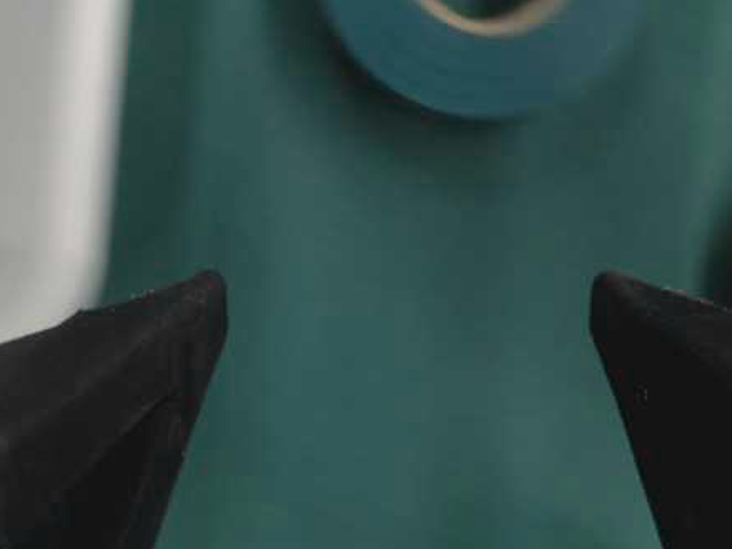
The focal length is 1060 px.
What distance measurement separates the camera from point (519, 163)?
0.24 m

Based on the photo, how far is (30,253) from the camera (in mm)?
206

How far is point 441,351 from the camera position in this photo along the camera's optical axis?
23.9 centimetres

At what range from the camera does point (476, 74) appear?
22.3 cm

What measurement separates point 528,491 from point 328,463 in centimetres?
4.6

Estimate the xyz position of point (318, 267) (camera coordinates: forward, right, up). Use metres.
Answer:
(0.237, -0.011, 0.002)

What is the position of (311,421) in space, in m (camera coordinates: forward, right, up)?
(0.237, -0.012, -0.033)

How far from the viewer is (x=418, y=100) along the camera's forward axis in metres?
0.22

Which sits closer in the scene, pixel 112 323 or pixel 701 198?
pixel 112 323

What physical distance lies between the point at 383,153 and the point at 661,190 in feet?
0.21

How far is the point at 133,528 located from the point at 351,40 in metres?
0.12

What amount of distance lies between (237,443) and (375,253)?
0.05 m

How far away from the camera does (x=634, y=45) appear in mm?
242

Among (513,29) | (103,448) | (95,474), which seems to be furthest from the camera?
(513,29)

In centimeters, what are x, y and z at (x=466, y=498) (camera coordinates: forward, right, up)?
(23.9, 2.3, -5.0)

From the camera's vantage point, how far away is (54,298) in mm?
194

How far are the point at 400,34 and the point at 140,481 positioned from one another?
12.1cm

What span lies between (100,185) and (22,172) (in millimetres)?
45

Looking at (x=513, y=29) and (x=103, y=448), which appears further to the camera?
(x=513, y=29)

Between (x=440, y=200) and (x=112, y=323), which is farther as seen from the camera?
(x=440, y=200)

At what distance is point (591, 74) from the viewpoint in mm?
224

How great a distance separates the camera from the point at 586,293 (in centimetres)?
24.1

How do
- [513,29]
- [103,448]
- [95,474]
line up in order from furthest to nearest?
[513,29]
[95,474]
[103,448]
